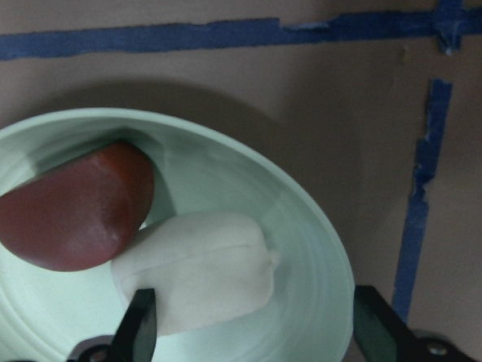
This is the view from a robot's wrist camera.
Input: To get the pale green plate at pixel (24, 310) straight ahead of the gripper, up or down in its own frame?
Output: It's down.
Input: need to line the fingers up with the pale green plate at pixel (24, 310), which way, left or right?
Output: Looks like left.
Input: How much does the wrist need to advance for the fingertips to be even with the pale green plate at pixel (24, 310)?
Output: Still 1.6 inches.
